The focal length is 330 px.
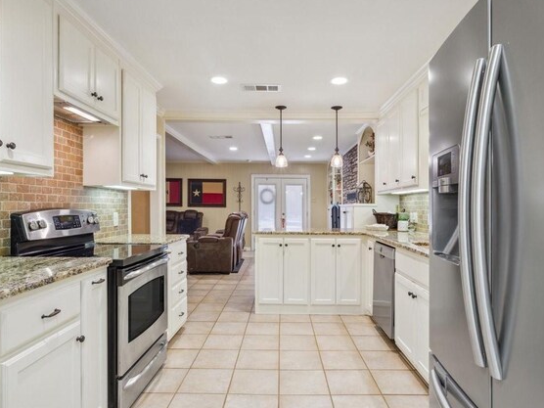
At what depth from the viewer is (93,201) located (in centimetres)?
277

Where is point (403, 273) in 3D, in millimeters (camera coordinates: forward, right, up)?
(2555, 1019, -538)

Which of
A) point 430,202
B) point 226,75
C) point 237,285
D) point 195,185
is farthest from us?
point 195,185

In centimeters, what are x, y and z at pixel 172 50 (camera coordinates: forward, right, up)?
(258, -79, 122)

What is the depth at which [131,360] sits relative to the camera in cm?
189

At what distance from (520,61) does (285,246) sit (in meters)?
3.07

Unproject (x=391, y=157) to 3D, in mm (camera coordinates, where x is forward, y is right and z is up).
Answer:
(3743, 1363, 536)

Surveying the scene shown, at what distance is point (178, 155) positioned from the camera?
8.07 metres

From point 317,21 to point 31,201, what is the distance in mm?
2171

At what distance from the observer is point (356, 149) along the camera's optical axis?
5.87m

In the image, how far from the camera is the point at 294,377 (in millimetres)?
2311

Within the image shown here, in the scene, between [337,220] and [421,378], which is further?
[337,220]

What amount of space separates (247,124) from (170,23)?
2735 mm

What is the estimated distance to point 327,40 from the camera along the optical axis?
2.42 meters

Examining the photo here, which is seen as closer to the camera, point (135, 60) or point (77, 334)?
point (77, 334)

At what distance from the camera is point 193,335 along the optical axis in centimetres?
302

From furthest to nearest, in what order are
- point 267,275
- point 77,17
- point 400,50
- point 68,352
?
point 267,275
point 400,50
point 77,17
point 68,352

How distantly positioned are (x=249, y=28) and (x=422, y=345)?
245cm

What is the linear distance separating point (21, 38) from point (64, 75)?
1.04ft

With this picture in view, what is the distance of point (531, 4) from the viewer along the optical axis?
65cm

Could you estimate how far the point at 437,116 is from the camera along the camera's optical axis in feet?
3.64

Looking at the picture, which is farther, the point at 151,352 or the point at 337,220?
the point at 337,220

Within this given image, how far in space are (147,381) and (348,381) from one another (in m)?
1.34
